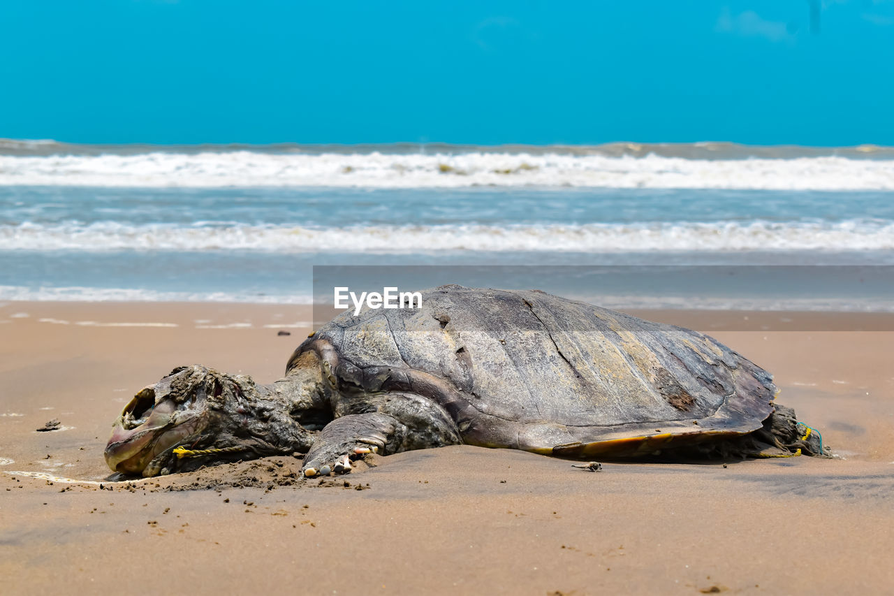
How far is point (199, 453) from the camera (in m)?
3.311
